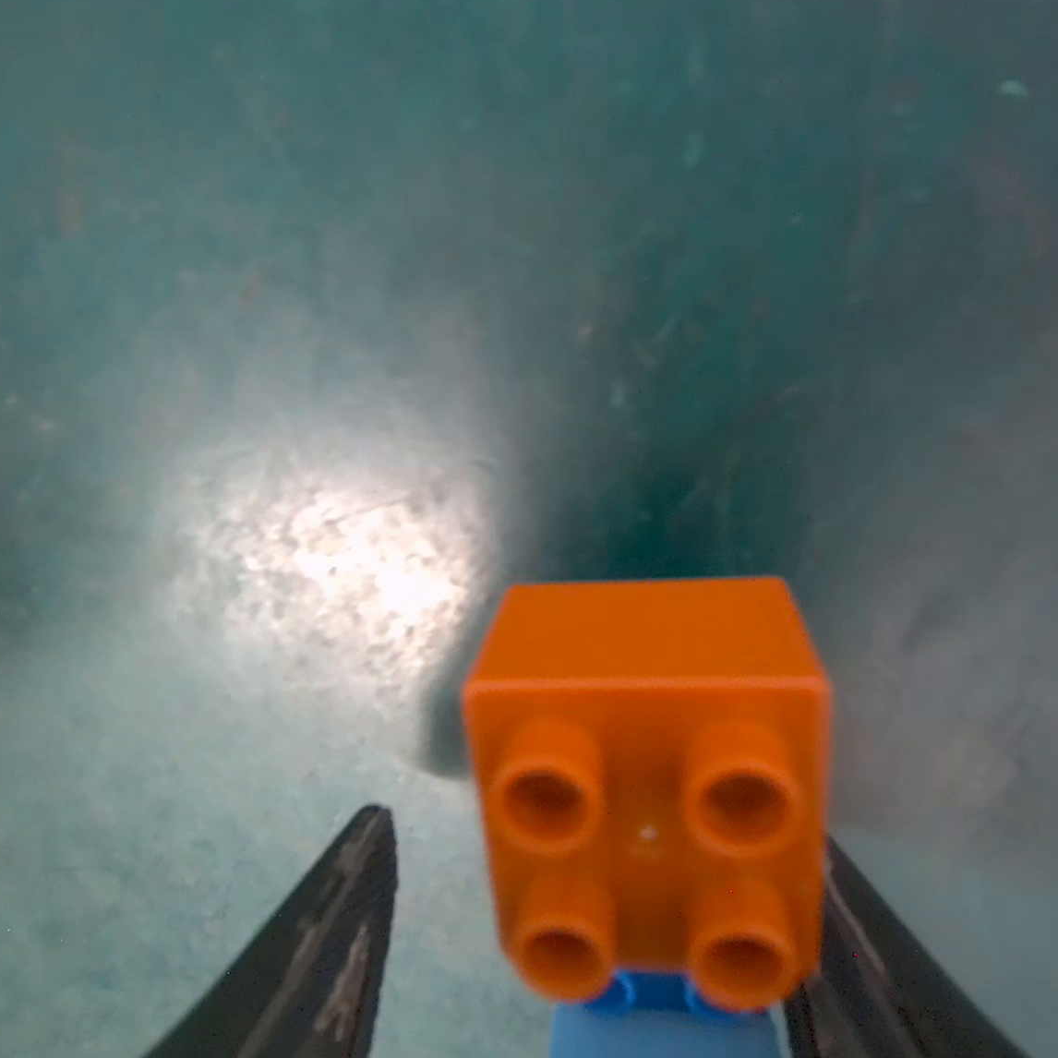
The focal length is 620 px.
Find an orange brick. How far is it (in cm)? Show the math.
Position in the image: (643, 694)
Opposite edges: (479, 794), (824, 794)
Size in pixels = 824 - 479 = 345 px
Physical size: about 3.1 cm
Distance = focal length * physical size / size in pixels = 620 * 3.1 / 345 = 5.6 cm
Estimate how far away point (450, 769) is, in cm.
11.1
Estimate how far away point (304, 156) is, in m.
0.09
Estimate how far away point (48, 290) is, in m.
0.10
